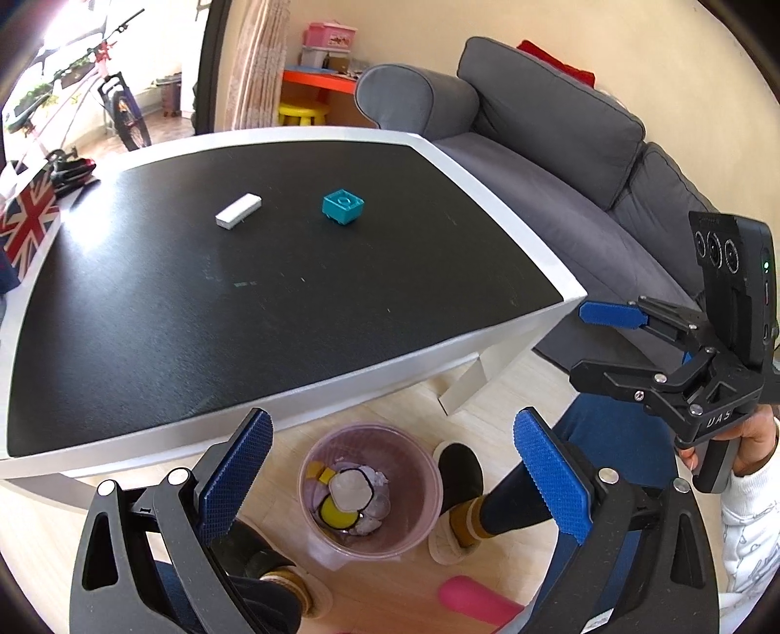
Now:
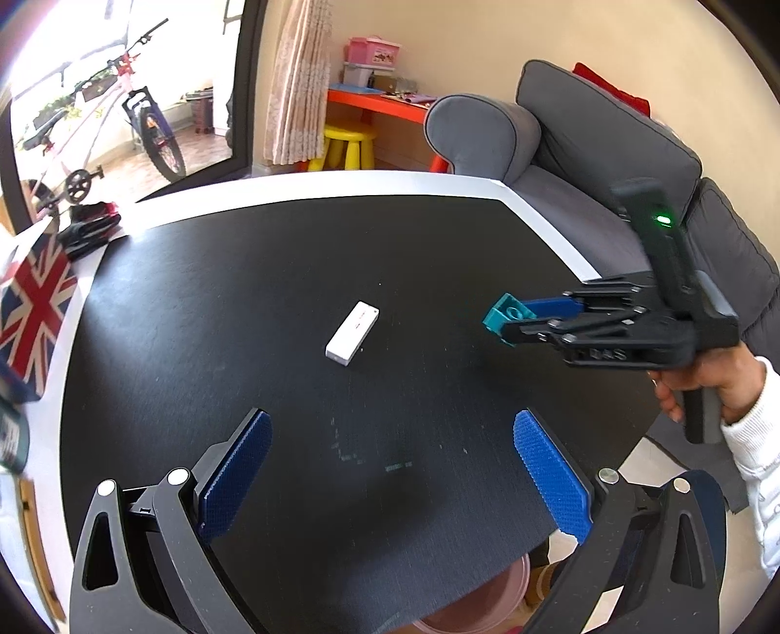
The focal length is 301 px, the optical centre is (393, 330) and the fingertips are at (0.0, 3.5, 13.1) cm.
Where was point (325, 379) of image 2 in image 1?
[211, 236]
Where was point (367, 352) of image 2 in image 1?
[246, 223]
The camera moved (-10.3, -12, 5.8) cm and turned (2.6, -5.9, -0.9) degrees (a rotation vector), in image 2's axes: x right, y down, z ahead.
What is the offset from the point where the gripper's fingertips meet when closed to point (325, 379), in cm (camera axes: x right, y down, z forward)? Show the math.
Match in image 1: (211, 236)
Lens distortion: too large to triangulate
Depth ≈ 21.3 cm
Right of the camera ≈ -5.0 cm
Down from the camera ≈ 3.6 cm
From the fingertips = (right, down, depth) − fingertips = (-5.0, 3.6, 21.3) − (0.0, 3.5, 13.1) = (-5.0, 0.1, 8.2) cm
Would the fingertips close on that exact spot? no
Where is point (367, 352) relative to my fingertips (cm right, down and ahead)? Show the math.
Match in image 1: (246, 223)
Lens distortion: too large to triangulate
Depth ≈ 23.5 cm
Right of the camera = (x − centre x) × depth ÷ focal length = (367 − 393) × 23.5 ÷ 301 = -2.0 cm
Down from the camera = (y − centre y) × depth ÷ focal length = (352 − 330) × 23.5 ÷ 301 = 1.7 cm
From the fingertips = (right, down, depth) − fingertips = (-2.0, 1.7, 23.5) − (0.0, 3.5, 13.1) = (-2.0, -1.8, 10.4) cm
Would the fingertips close on that exact spot? no
